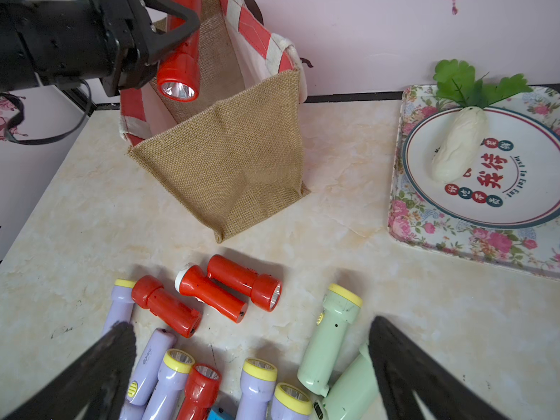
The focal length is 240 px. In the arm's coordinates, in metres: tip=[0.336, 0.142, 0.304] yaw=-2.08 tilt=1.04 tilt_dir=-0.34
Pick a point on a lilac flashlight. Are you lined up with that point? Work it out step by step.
Lilac flashlight: at (259, 372)
Where the gripper would land, going straight down: (307, 349)
Error right in the image: about -0.063 m
Error up in the image: about -0.023 m
Image right, in the arm's axes = (cos(yaw), sin(yaw)) = (cos(-2.08), sin(-2.08)) = (-0.487, -0.873)
Image up, in the arm's axes = (-sin(yaw), cos(yaw)) = (0.873, -0.487)
Move = error right * image right + error up * image up = -0.063 * (-0.487, -0.873) + (-0.023) * (0.873, -0.487) = (0.011, 0.066) m
Target = tip + move = (0.336, 0.142) + (0.011, 0.066) = (0.347, 0.208) m
Distance to move = sqrt(0.011^2 + 0.066^2) = 0.067 m
Lined up (within 0.02 m)? 0.067 >= 0.02, so no
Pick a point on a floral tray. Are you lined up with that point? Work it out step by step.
Floral tray: at (535, 255)
Where the gripper would land, going straight down: (307, 349)
Error right in the image: about 0.301 m
Error up in the image: about 0.101 m
Image right, in the arm's axes = (cos(yaw), sin(yaw)) = (cos(-2.08), sin(-2.08)) = (-0.487, -0.873)
Image up, in the arm's axes = (-sin(yaw), cos(yaw)) = (0.873, -0.487)
Move = error right * image right + error up * image up = 0.301 * (-0.487, -0.873) + 0.101 * (0.873, -0.487) = (-0.058, -0.312) m
Target = tip + move = (0.336, 0.142) + (-0.058, -0.312) = (0.278, -0.170) m
Distance to move = sqrt((-0.058)^2 + (-0.312)^2) = 0.317 m
Lined up (within 0.02 m)? 0.317 >= 0.02, so no
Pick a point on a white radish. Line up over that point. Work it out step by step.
White radish: at (452, 161)
Where the gripper would land, going straight down: (307, 349)
Error right in the image: about 0.233 m
Error up in the image: about 0.219 m
Image right, in the arm's axes = (cos(yaw), sin(yaw)) = (cos(-2.08), sin(-2.08)) = (-0.487, -0.873)
Image up, in the arm's axes = (-sin(yaw), cos(yaw)) = (0.873, -0.487)
Move = error right * image right + error up * image up = 0.233 * (-0.487, -0.873) + 0.219 * (0.873, -0.487) = (0.078, -0.310) m
Target = tip + move = (0.336, 0.142) + (0.078, -0.310) = (0.414, -0.168) m
Distance to move = sqrt(0.078^2 + (-0.310)^2) = 0.320 m
Lined up before moving (within 0.02 m)? 0.320 >= 0.02, so no
